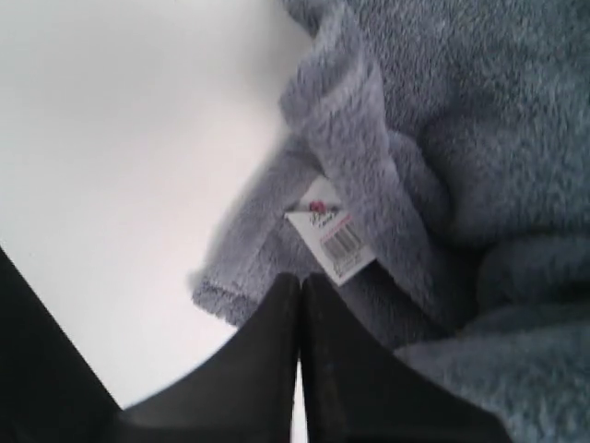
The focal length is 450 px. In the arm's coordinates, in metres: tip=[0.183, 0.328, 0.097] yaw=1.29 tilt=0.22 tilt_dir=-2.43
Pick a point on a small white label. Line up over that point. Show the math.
Small white label: at (333, 235)
Going straight down, the gripper lands at: (330, 234)
Error right in the image ≈ 0.001 m
Error up in the image ≈ -0.001 m
Image right, in the arm's axes = (cos(yaw), sin(yaw)) = (cos(1.29), sin(1.29)) = (0.277, 0.961)
Image up, in the arm's axes = (-sin(yaw), cos(yaw)) = (-0.961, 0.277)
Move = error right × image right + error up × image up = 0.001 × (0.277, 0.961) + (-0.001) × (-0.961, 0.277) = (0.001, 0.001) m
Target = tip + move = (0.183, 0.328) + (0.001, 0.001) = (0.184, 0.329) m
Distance to move = √(0.001² + 0.001²) = 0.001 m
Lined up before the move (within 0.02 m)? 0.001 < 0.02, so yes
